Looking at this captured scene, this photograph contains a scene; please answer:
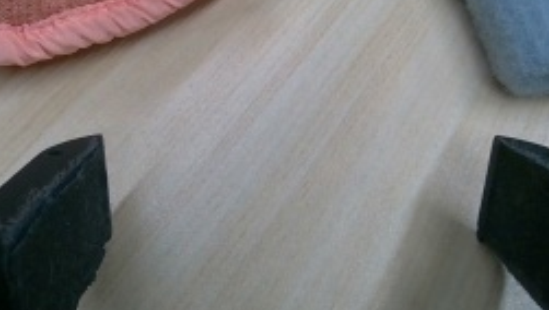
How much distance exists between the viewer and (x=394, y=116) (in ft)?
0.392

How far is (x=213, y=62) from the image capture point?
0.123 meters

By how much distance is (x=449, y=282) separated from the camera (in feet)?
0.337

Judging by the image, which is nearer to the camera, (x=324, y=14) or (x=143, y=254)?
(x=143, y=254)

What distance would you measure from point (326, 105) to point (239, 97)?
22 millimetres

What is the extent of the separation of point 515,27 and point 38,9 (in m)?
0.115

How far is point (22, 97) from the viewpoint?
0.116 m

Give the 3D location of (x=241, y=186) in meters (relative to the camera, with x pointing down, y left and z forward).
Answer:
(0.007, 0.008, 0.110)

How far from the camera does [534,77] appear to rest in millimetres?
115

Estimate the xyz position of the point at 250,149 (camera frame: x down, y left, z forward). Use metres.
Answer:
(-0.001, 0.006, 0.114)

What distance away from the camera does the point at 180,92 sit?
0.119 meters

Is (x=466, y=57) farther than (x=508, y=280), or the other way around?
(x=466, y=57)

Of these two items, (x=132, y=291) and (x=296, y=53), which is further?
(x=296, y=53)

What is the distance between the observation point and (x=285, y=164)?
112 mm

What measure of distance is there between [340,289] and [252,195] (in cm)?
2.8

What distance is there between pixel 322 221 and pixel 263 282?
1.9 centimetres

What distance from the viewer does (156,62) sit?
123mm

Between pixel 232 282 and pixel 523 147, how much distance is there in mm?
61

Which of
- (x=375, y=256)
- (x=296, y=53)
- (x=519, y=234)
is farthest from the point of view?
(x=296, y=53)

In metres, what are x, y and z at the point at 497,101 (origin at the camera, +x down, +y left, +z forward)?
(-0.014, -0.057, 0.123)

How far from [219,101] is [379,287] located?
0.057m

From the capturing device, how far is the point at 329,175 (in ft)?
0.366

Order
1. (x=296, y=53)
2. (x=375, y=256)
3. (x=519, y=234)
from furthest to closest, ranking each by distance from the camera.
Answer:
(x=296, y=53) > (x=375, y=256) > (x=519, y=234)
